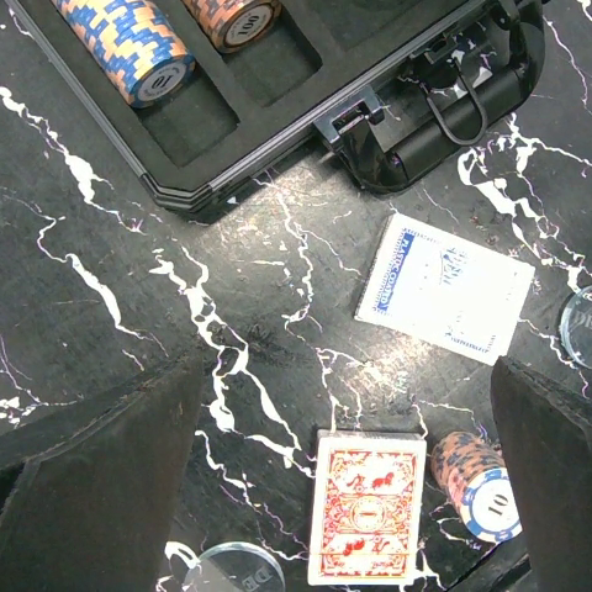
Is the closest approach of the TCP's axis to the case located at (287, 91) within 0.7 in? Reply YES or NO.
NO
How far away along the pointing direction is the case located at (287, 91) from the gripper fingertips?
~18.4 cm
